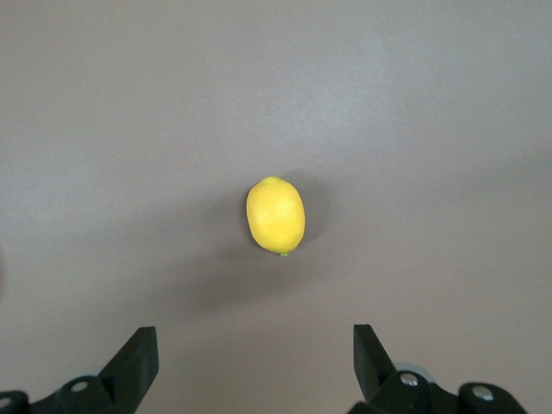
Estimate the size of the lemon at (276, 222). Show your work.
Actual size ~ 8.3 cm
Endpoints: (276, 177), (276, 252)
Apparent size = 252 - 177 = 75 px
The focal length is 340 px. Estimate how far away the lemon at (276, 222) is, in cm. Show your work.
Distance from the camera = focal length * actual size / apparent size = 340 * 8.3 / 75 = 37.6 cm
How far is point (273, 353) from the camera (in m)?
0.44
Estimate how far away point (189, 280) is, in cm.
42.5
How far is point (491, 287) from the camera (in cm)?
42.1
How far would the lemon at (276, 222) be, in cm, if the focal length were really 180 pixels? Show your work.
Distance from the camera = focal length * actual size / apparent size = 180 * 8.3 / 75 = 19.9 cm
